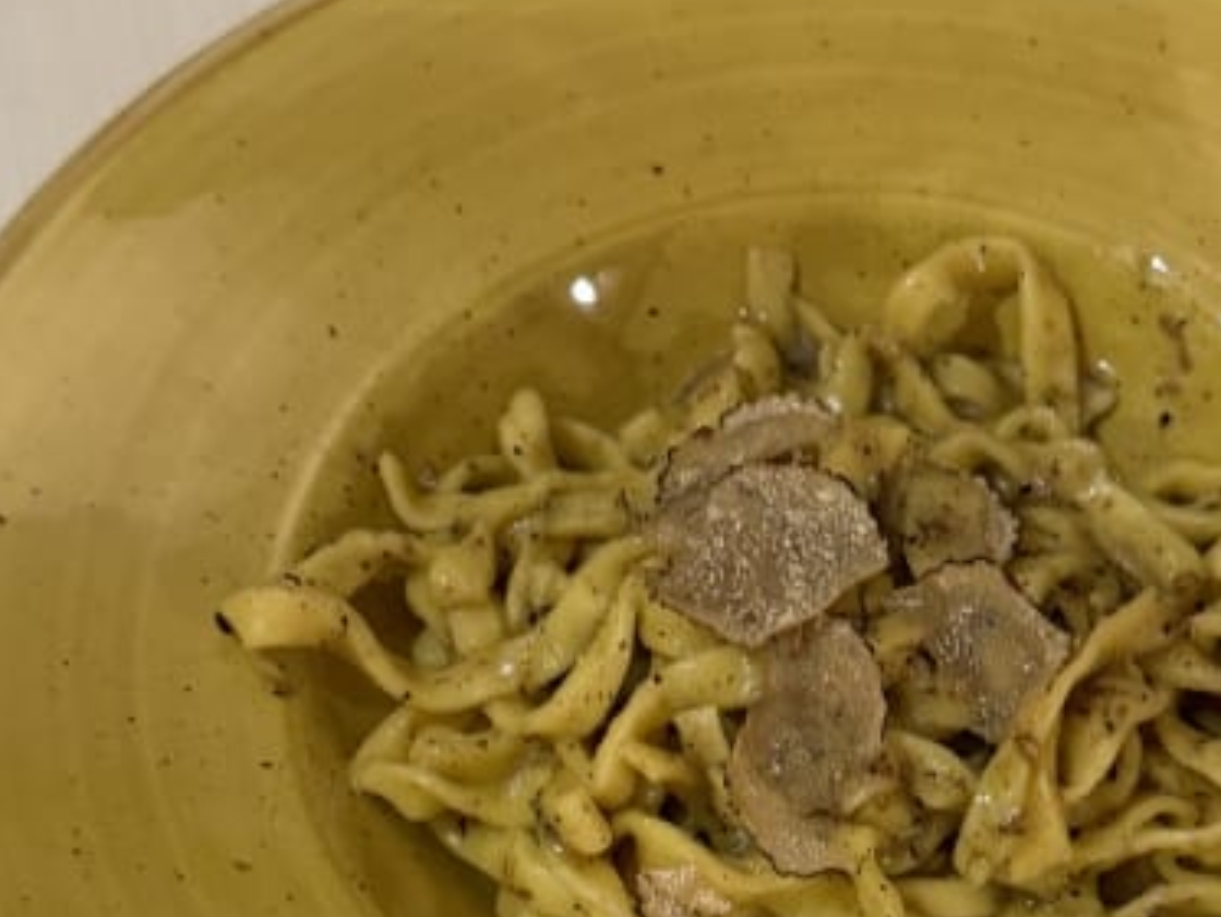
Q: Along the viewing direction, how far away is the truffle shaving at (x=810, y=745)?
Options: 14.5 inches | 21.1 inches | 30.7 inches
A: 21.1 inches
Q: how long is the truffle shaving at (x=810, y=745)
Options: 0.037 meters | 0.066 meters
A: 0.037 meters
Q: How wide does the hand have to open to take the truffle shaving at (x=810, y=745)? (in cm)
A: 2.0 centimeters
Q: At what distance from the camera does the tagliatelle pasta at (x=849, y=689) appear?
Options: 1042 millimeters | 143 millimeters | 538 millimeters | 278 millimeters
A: 538 millimeters
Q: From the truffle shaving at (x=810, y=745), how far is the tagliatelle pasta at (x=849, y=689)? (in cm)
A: 1.1 centimeters
